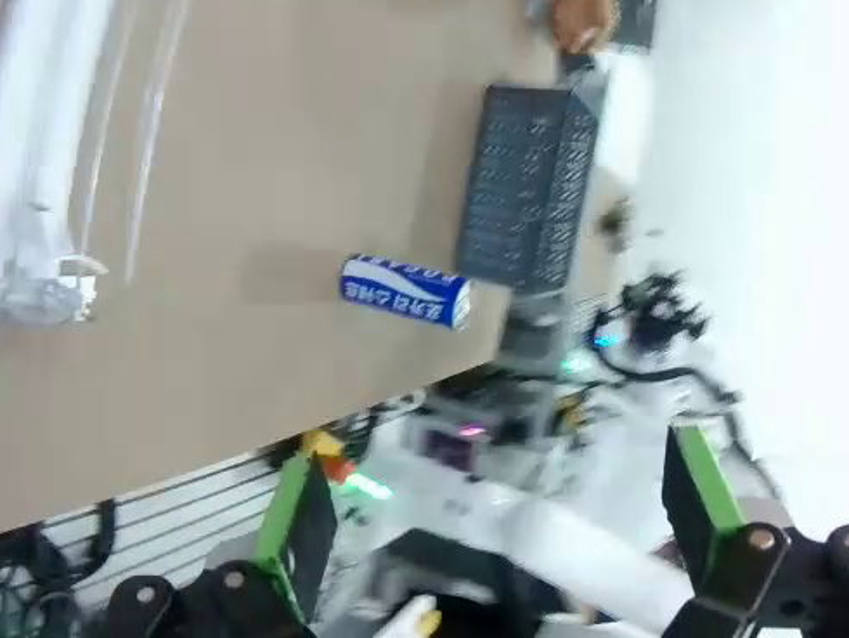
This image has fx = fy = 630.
Is the blue can at pixel column 413, row 292 more than 3 centimeters in width?
Answer:
Yes.
How long is the blue can at pixel column 413, row 292, in centimetres?
Answer:
13.9 centimeters.
How far is the blue can at pixel column 413, row 292 from where the picture was taken, in centimetres?
Answer:
59.8 centimeters.
